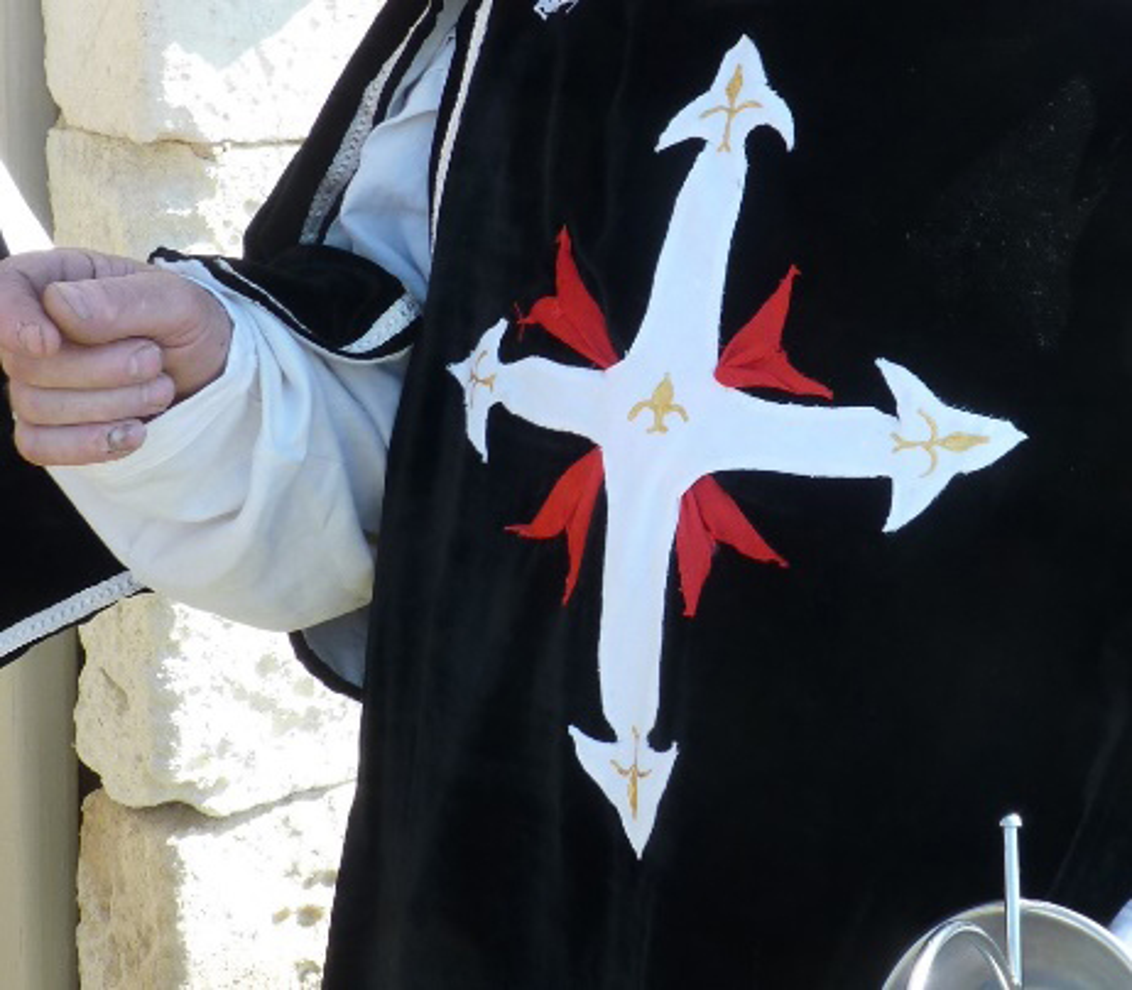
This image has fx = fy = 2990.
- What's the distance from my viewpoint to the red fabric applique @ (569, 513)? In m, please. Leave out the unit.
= 1.34
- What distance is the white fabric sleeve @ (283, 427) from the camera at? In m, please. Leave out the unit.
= 1.39
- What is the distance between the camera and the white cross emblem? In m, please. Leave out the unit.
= 1.28
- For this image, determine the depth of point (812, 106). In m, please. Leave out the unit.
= 1.27
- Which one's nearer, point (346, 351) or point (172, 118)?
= point (346, 351)
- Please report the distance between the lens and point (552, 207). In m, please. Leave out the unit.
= 1.37
